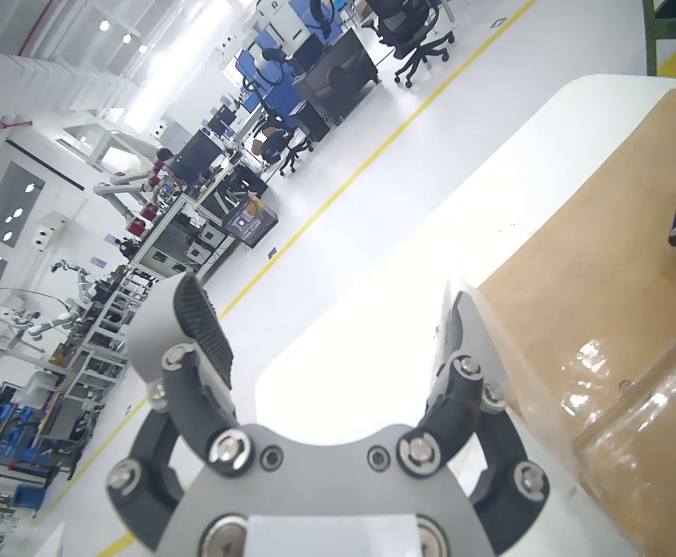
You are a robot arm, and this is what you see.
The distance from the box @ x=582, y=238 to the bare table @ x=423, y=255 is 0.31 m.
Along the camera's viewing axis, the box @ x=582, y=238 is 0.19 m out.
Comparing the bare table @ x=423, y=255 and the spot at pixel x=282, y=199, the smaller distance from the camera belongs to the bare table @ x=423, y=255.
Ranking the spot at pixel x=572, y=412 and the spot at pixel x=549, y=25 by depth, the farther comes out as the spot at pixel x=549, y=25.
